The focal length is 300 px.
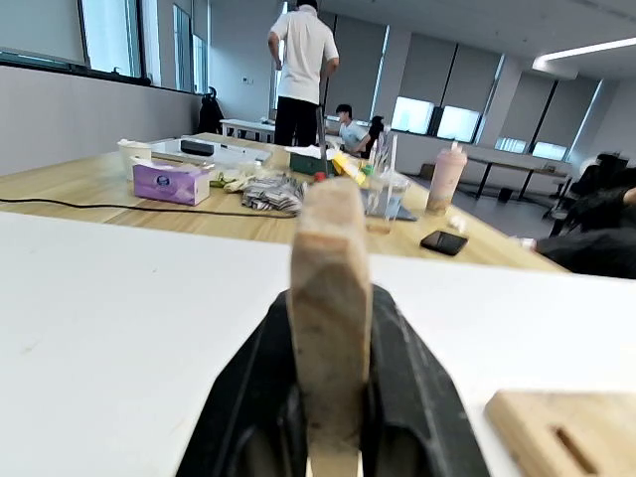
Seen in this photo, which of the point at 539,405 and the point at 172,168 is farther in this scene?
the point at 172,168

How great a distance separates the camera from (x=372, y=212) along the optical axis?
0.710 m

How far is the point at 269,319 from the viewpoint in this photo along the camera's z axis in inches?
2.95

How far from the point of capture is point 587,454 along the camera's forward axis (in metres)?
0.201

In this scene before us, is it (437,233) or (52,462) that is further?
(437,233)

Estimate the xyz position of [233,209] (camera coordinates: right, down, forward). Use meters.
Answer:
(-0.206, -0.115, 0.654)

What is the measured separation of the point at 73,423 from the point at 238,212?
49.2 cm

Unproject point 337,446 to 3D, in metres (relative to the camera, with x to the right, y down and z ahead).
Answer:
(0.002, 0.043, 0.070)

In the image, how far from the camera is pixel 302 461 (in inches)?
2.52

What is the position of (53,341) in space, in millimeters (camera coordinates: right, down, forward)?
(-231, 67, 252)

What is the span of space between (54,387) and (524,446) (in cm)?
34.4

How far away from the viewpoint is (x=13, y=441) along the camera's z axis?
0.179 metres

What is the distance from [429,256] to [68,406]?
55.1 cm

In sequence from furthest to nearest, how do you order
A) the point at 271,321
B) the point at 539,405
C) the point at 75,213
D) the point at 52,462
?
the point at 75,213 > the point at 539,405 > the point at 52,462 > the point at 271,321

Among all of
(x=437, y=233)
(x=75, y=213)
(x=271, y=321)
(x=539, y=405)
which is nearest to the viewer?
(x=271, y=321)

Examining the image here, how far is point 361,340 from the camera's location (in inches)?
2.22

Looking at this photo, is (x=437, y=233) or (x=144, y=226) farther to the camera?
(x=437, y=233)

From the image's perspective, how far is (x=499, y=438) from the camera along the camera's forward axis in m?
0.235

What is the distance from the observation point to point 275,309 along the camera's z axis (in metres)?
0.078

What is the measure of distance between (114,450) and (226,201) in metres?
0.576

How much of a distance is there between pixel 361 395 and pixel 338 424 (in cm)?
1.0

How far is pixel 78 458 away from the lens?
17.9 cm

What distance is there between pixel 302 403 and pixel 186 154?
116.6cm
